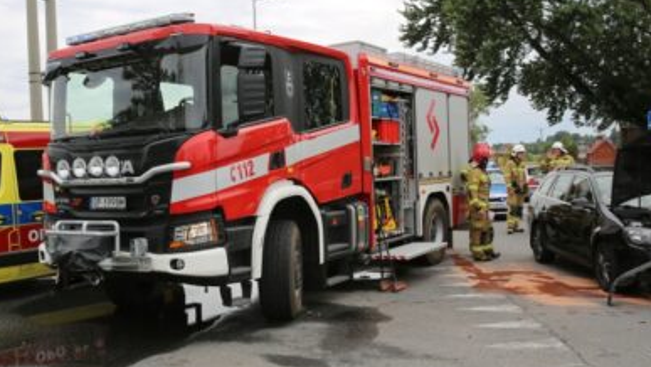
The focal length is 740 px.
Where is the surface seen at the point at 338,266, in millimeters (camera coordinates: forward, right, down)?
(9006, 159, 1014)

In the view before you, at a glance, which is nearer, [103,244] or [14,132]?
[103,244]

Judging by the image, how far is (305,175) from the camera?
7744mm

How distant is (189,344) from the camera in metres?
6.68

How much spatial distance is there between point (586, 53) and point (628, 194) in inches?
686

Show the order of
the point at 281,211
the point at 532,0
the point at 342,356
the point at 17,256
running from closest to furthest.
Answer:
the point at 342,356 → the point at 281,211 → the point at 17,256 → the point at 532,0

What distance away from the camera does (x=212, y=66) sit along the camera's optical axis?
253 inches

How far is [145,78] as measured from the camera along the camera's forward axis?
6598 millimetres

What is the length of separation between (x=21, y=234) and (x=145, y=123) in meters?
3.51

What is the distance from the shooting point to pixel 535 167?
26.5 metres

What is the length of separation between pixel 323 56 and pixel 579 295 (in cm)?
413

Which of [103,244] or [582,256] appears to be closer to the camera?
[103,244]

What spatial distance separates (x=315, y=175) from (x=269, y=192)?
96 cm

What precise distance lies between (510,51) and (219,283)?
21.9 m

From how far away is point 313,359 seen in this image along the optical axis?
20.0 feet

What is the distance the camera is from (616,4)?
2497 centimetres

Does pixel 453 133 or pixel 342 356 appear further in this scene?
pixel 453 133

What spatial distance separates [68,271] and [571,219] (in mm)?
6891

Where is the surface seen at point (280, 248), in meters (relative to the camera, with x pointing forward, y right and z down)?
(7.18, -0.44, 0.63)

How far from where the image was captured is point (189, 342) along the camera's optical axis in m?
6.76

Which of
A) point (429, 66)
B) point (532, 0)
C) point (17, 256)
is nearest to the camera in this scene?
point (17, 256)

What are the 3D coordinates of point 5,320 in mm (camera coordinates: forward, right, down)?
(7836, -3527, 1513)

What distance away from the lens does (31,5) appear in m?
11.8
